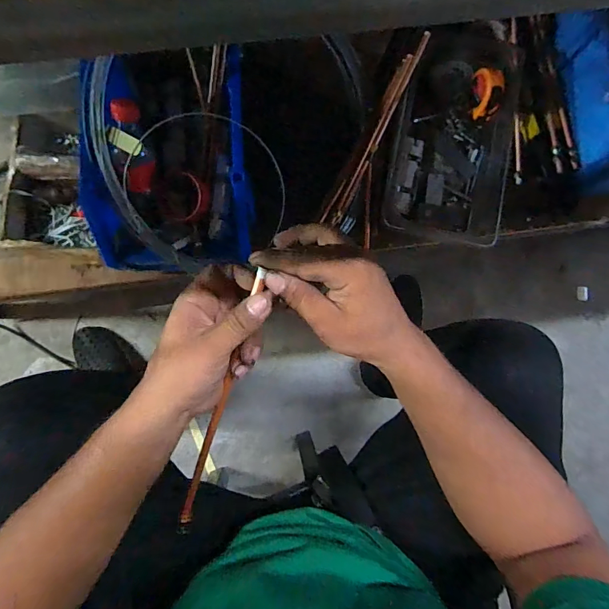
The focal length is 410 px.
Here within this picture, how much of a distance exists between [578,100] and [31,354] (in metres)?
1.13

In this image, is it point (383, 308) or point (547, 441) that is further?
point (547, 441)

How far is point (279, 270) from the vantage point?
30.9cm

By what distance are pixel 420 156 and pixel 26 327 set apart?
2.691 ft

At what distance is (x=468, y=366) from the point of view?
560 millimetres

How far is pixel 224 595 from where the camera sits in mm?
352

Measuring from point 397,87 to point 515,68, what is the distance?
209 millimetres

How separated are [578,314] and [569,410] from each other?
0.736ft

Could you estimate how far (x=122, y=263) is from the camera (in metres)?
0.57

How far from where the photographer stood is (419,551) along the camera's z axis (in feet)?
1.48

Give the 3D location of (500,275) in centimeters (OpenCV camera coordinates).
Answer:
(43.9, -6.6, 92.8)

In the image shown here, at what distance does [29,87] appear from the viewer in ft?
1.88

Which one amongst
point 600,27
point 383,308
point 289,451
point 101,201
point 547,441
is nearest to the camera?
point 383,308

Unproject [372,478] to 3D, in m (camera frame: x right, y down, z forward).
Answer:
(0.080, 0.205, 0.488)

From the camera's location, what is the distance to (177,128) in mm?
587

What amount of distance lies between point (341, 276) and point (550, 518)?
26.5 cm

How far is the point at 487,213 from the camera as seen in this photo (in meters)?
0.66

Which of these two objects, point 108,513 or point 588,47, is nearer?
point 108,513

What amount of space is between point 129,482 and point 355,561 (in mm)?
220

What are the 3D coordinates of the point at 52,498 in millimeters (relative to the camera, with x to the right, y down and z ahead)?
(-190, 146, 311)

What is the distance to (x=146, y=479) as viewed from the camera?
1.101 feet

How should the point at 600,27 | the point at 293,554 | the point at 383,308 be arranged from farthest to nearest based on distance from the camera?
the point at 600,27, the point at 293,554, the point at 383,308

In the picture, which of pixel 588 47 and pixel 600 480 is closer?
pixel 588 47
